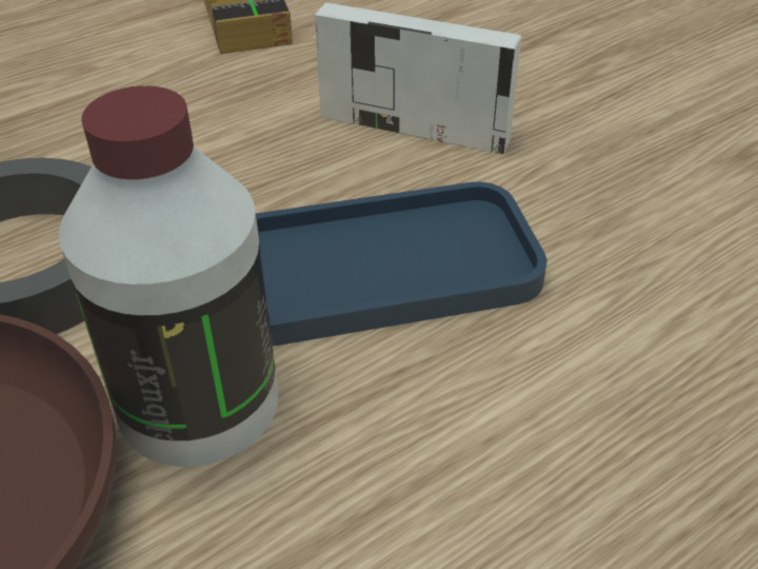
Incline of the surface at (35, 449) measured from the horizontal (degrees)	0
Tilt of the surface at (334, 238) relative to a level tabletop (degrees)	0
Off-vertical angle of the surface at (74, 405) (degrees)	43
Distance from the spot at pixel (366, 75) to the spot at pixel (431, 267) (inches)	5
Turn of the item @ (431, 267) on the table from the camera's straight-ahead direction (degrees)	77
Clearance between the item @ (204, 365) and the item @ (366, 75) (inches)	7
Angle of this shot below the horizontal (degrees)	43
